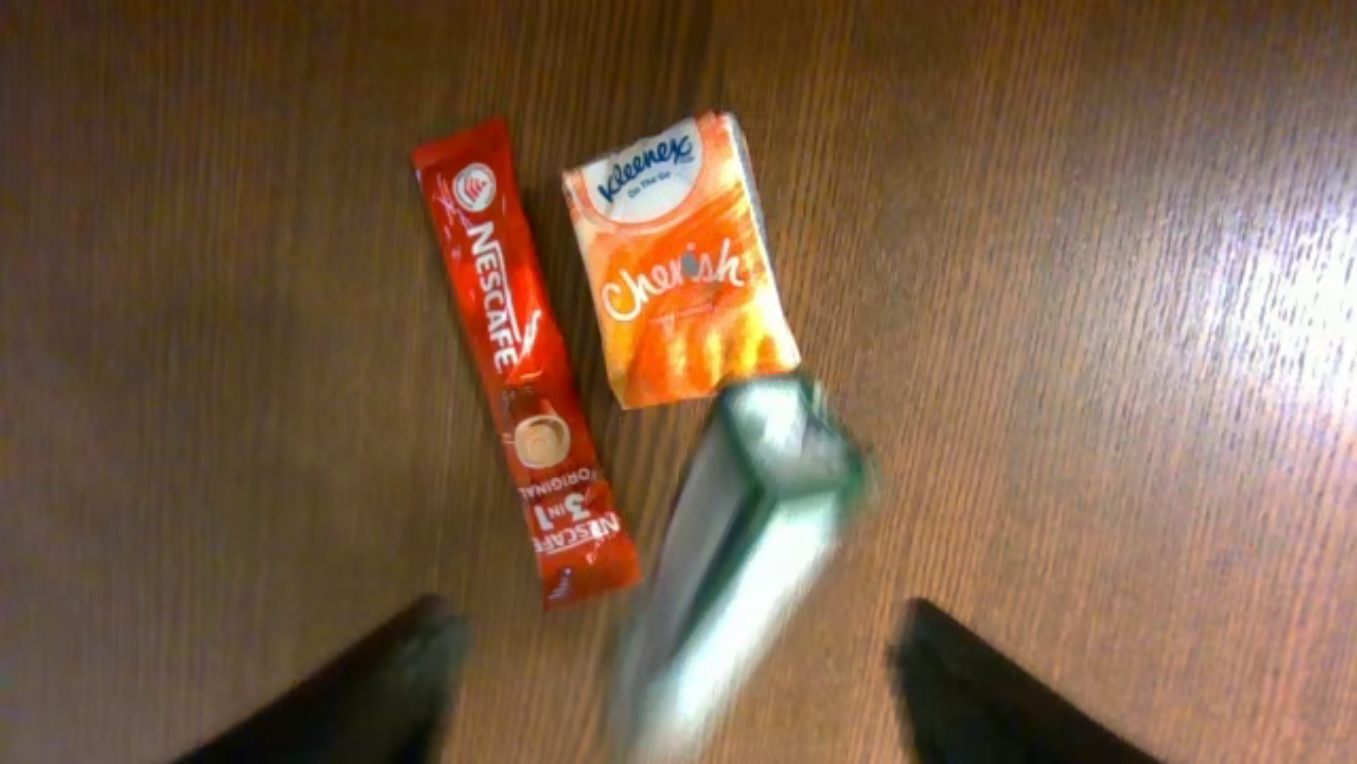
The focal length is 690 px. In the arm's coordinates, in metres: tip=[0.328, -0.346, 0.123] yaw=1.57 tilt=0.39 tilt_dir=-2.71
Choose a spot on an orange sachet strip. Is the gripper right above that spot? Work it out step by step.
Orange sachet strip: pixel (463, 162)
Where the gripper would land: (742, 459)
Gap right in the picture ≈ -0.093 m
Gap up in the picture ≈ 0.095 m
Picture right, in the arm's axes = (cos(yaw), sin(yaw)) = (cos(1.57), sin(1.57)) = (0.001, 1.000)
Picture up, in the arm's axes = (-sin(yaw), cos(yaw)) = (-1.000, 0.001)
Move = gap right × picture right + gap up × picture up = -0.093 × (0.001, 1.000) + 0.095 × (-1.000, 0.001) = (-0.095, -0.093) m
New position = tip + move = (0.328, -0.346) + (-0.095, -0.093) = (0.233, -0.439) m
Length of the move = √((-0.095)² + (-0.093)²) = 0.133 m
Lined up (within 0.02 m)? 0.133 ≥ 0.02, so no
